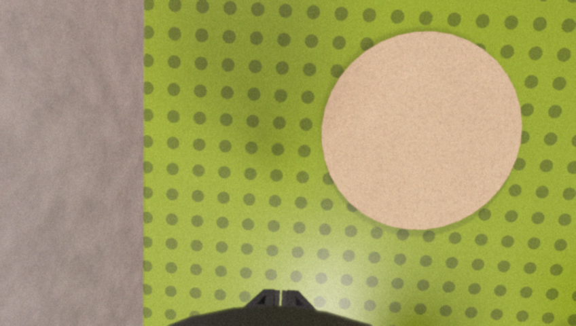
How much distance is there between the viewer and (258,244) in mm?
195

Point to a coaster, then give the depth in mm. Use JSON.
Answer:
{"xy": [421, 130], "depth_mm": 180}

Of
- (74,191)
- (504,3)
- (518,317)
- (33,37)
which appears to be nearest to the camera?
(504,3)

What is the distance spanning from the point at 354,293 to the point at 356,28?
0.481 feet

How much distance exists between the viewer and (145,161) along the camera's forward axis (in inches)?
7.53

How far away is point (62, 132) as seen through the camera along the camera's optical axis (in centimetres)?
61.7

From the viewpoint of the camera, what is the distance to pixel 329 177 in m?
0.19

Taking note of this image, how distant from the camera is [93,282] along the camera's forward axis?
0.74m

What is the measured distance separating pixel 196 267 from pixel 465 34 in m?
0.19

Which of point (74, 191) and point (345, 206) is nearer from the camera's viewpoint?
point (345, 206)

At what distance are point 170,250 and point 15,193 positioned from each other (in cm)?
47.4

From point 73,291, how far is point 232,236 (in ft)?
2.14

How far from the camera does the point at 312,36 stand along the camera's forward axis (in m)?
0.18

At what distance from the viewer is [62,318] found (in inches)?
25.54

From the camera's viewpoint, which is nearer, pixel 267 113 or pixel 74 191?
pixel 267 113

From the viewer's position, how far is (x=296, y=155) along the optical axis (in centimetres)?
18.8

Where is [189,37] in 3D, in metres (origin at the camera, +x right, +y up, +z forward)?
(-0.052, 0.067, 0.181)

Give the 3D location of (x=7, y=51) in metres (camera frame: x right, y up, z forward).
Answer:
(-0.401, 0.160, 0.491)
